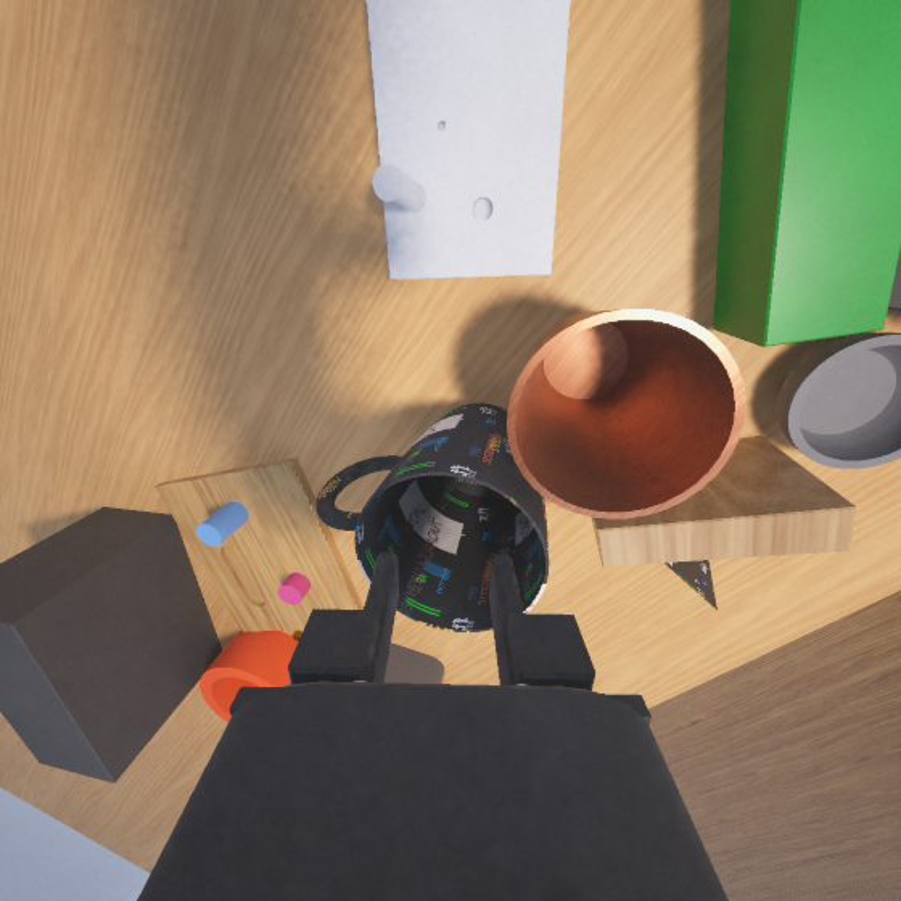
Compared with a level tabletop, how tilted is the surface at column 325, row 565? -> 1°
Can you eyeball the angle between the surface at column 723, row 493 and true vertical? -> 0°
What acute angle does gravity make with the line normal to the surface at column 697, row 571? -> 75°
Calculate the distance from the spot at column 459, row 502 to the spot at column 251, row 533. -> 19 centimeters
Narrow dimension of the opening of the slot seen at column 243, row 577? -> 2 centimeters
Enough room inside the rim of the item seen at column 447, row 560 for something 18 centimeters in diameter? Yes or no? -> no
